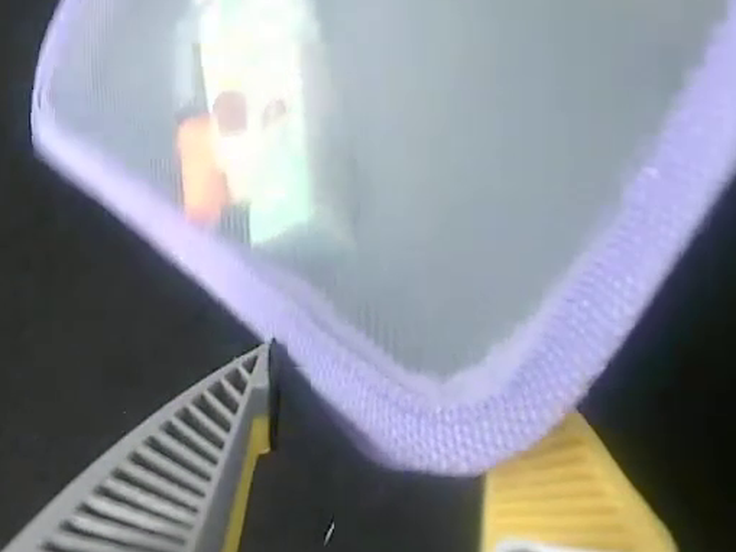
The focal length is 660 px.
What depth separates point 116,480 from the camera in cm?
9.2

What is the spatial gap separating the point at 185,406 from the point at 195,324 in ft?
0.343

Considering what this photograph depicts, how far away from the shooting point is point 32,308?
8.92 inches

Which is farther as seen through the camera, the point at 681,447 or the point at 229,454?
the point at 681,447

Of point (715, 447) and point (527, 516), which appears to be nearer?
point (527, 516)

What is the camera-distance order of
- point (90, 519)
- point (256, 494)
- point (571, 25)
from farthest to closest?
point (256, 494) > point (571, 25) > point (90, 519)

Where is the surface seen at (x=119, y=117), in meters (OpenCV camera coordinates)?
(-0.081, -0.052, 0.212)

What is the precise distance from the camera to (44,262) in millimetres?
228

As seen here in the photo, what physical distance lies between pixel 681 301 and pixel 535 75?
0.237 ft

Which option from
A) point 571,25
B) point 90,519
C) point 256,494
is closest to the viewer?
point 90,519

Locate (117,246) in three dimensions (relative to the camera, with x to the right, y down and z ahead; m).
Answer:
(-0.086, -0.010, 0.222)

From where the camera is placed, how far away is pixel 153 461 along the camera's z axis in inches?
3.80

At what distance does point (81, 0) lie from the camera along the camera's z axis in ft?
0.755

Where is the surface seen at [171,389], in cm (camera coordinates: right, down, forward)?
(-6.3, 3.6, 21.0)

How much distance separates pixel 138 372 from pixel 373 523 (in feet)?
0.294

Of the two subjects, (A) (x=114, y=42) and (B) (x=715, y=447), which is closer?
(B) (x=715, y=447)

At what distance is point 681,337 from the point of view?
179 mm

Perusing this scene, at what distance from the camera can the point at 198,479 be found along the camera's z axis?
0.095m

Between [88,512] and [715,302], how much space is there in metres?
0.160

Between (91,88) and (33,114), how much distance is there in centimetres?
3.4

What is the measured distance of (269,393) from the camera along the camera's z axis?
0.389ft

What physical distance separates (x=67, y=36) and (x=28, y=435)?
5.47 inches

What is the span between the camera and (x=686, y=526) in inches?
6.75
